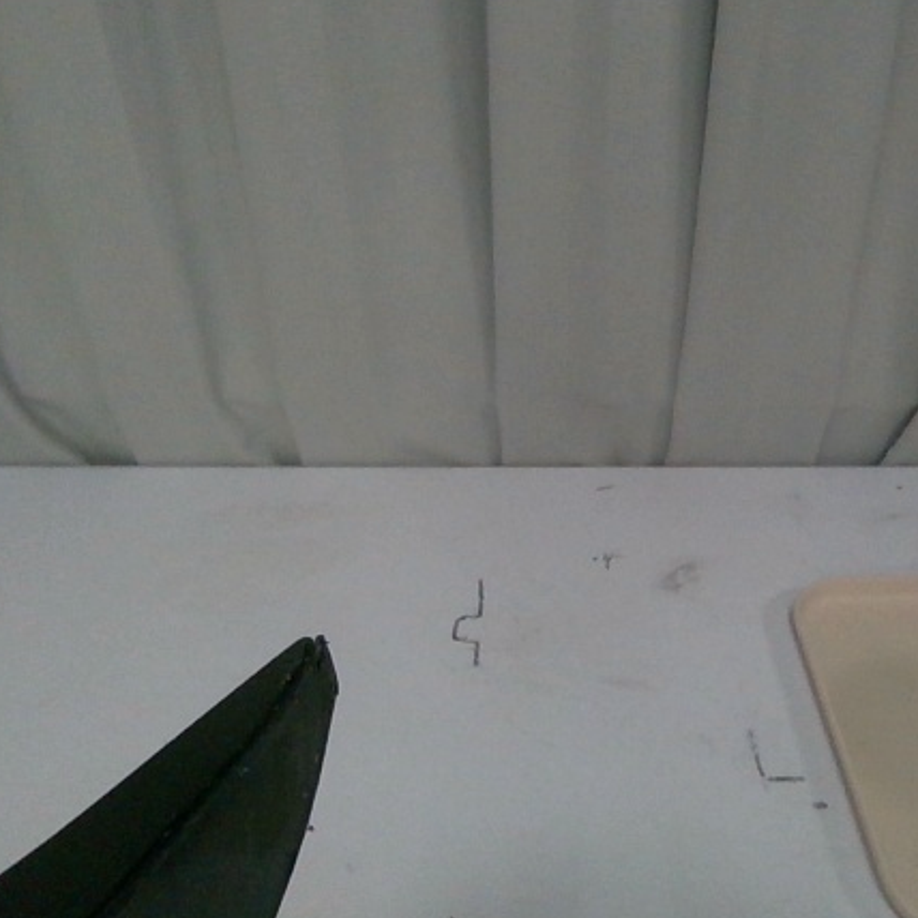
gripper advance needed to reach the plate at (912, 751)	8.1 inches
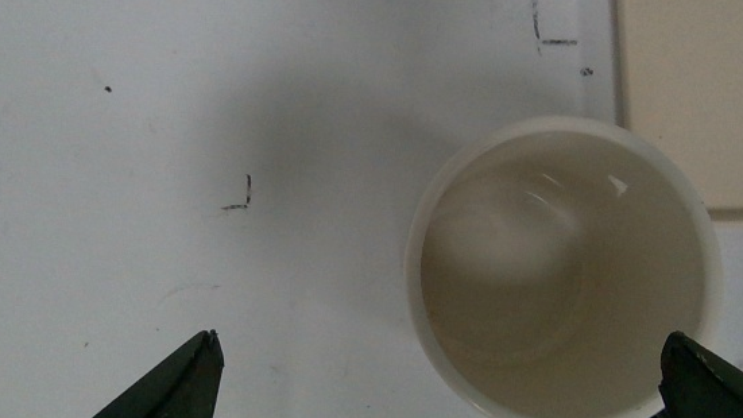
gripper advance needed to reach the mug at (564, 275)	4.6 inches
